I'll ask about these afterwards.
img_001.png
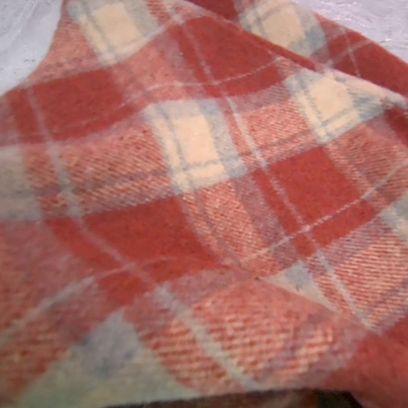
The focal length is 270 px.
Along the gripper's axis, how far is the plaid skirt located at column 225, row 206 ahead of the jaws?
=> Approximately 5.7cm.
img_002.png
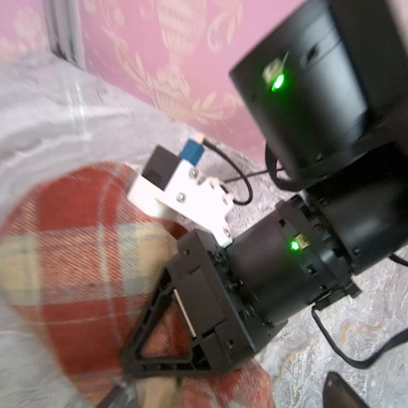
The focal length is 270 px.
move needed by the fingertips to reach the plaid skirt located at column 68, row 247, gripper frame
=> Left 10.3cm / up 0.4cm / forward 8.6cm.
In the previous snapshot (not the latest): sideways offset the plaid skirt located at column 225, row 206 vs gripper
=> Left 0.3cm.
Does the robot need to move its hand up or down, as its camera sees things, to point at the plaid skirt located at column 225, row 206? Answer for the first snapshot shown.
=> Up.
